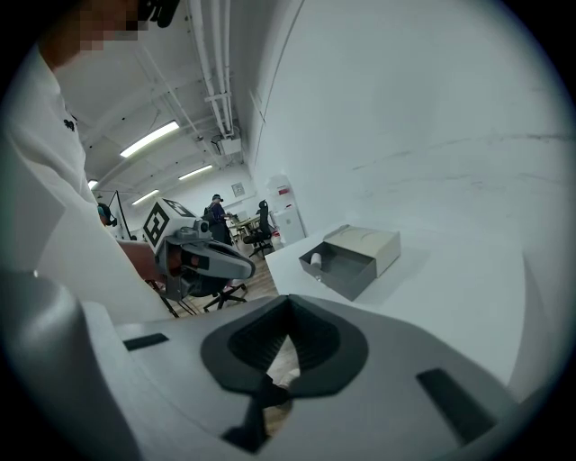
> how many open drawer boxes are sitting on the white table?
There is one.
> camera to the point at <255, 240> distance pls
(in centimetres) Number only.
266.5
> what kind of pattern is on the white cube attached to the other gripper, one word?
checkered
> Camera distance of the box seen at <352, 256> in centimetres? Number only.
40.8
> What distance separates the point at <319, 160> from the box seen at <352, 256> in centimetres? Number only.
76.8
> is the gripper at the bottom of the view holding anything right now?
no, nothing in its jaws
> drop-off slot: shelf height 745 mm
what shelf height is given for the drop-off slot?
745 mm
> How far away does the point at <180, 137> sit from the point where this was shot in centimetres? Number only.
231.8
